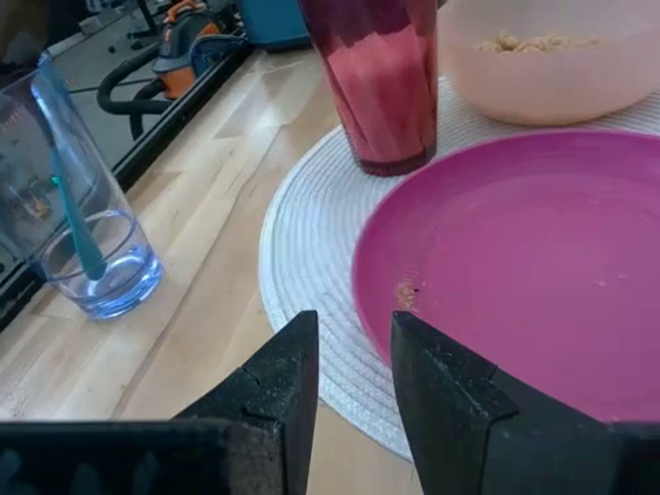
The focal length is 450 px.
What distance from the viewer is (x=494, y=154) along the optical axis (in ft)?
0.902

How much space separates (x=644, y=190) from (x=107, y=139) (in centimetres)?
299.7

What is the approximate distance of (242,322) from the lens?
10.20 inches

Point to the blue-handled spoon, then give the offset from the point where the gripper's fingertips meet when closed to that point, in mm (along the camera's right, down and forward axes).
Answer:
(77,227), offset (-150, -32, 138)

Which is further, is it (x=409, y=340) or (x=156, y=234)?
(x=156, y=234)

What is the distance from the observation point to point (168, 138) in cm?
47.0

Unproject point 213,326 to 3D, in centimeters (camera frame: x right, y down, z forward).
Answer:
(-6.9, 4.7, 26.3)

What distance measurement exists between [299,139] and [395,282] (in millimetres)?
211

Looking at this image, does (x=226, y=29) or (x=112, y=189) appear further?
(x=226, y=29)

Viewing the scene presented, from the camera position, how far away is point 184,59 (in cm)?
211.3

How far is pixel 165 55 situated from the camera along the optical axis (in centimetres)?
216.8

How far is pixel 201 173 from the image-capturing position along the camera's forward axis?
40.2cm

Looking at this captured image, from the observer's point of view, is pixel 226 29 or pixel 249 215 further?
pixel 226 29

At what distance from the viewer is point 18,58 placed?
0.638ft

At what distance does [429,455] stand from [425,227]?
0.632ft

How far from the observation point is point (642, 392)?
0.561ft

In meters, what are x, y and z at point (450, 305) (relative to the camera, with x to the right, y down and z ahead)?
(0.060, 0.029, 0.226)

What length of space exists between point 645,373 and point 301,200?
22.8 centimetres
